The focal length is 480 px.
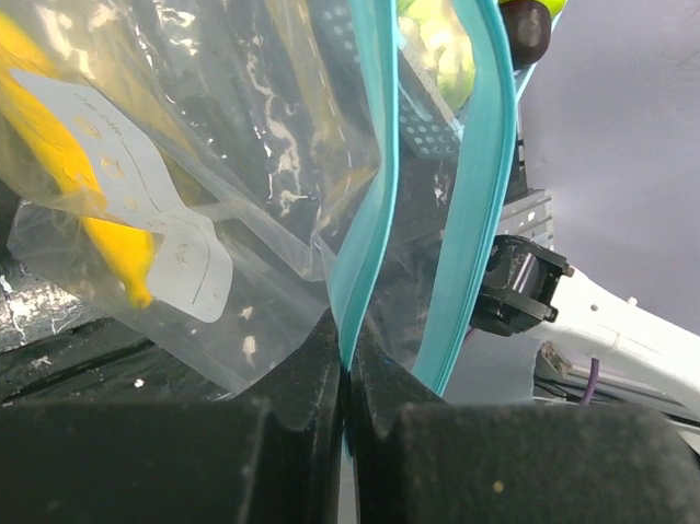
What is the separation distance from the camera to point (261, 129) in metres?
0.32

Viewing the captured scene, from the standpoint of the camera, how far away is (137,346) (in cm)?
33.9

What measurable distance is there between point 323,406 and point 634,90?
25.69 inches

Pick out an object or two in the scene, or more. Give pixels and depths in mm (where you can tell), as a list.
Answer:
- bag (225,130): 322 mm
- zipper (388,164)

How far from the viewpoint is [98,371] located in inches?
12.75

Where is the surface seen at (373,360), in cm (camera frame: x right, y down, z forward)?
(0.5, 2.1, 10.0)

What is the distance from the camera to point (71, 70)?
0.29 metres

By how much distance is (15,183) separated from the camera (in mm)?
277

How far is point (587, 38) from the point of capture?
0.59 m

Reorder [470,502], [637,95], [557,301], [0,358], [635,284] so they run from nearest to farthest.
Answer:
1. [470,502]
2. [0,358]
3. [557,301]
4. [637,95]
5. [635,284]

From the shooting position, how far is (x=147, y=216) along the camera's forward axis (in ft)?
1.01

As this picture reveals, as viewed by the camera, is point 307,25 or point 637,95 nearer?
point 307,25

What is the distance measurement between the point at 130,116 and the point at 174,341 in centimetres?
15.7

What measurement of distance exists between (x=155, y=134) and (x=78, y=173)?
0.06 m

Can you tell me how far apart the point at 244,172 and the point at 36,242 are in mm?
135

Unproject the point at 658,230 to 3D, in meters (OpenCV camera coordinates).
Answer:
(0.399, -0.041, 0.604)

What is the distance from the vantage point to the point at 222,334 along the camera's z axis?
1.122 ft

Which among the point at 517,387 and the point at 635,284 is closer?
the point at 635,284
